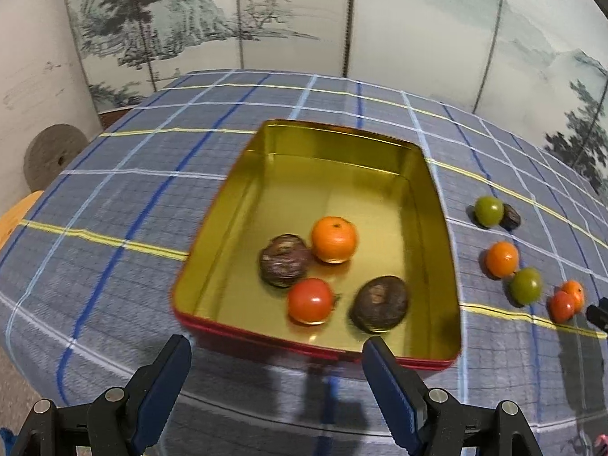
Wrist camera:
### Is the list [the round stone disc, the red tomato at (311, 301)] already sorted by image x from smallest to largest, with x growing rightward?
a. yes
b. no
a.

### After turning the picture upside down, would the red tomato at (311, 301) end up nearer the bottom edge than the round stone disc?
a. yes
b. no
b.

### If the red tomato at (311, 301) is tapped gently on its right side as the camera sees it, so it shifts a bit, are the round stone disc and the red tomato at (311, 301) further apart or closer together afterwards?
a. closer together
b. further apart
a.

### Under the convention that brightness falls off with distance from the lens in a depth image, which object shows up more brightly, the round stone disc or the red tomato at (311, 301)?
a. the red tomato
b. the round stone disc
a.

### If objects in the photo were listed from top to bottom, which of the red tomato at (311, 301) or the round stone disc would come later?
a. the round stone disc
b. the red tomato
b.

